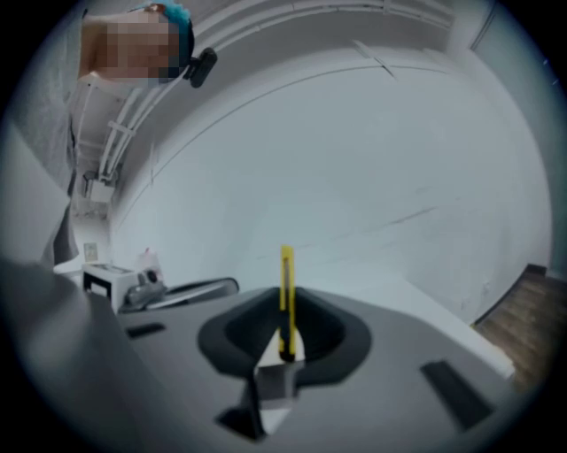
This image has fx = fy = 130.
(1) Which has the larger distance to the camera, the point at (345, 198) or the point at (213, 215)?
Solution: point at (213, 215)
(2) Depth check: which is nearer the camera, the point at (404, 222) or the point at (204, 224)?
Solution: point at (404, 222)
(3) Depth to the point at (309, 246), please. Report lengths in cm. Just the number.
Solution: 64.3
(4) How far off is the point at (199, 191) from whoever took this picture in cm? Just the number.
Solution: 84.5
